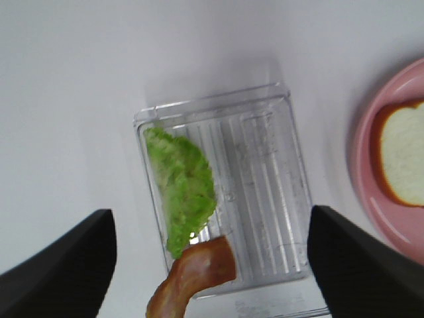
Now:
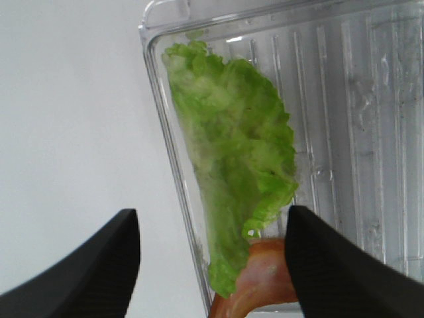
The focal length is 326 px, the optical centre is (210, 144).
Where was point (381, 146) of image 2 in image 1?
[256, 179]
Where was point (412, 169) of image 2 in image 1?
[274, 190]
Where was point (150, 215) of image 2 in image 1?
[128, 235]
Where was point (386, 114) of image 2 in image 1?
[256, 162]
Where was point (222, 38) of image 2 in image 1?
[171, 126]
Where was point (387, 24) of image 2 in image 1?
[249, 119]
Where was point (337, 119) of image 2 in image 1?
[233, 166]
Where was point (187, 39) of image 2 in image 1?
[154, 126]
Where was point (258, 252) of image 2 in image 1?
[197, 251]
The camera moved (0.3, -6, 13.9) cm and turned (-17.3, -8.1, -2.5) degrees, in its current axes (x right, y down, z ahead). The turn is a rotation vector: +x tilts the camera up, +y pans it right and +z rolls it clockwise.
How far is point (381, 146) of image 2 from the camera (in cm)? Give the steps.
In image 1: (256, 179)
Lens distortion: small
Corrected for the turn = (256, 179) rotated by (17.3, 8.1, 2.5) degrees = (306, 82)
Parallax in x = 306 - 381 = -75 px
Pixels from centre = 306 - 210 = 96 px
Depth = (focal length * move right - pixels from centre * move ahead) / parallax = (326 * 0.3 - 96 * 13.9) / (-75) = (97.8 - 1334.4) / (-75) = -1236.6 / (-75) = 16.5 cm
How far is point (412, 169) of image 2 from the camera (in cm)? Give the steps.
In image 1: (274, 190)
Lens distortion: small
Corrected for the turn = (274, 190) rotated by (17.3, 8.1, 2.5) degrees = (324, 94)
Parallax in x = 324 - 412 = -88 px
Pixels from centre = 324 - 210 = 114 px
Depth = (focal length * move right - pixels from centre * move ahead) / parallax = (326 * 0.3 - 114 * 13.9) / (-88) = (97.8 - 1584.6) / (-88) = -1486.8 / (-88) = 16.9 cm
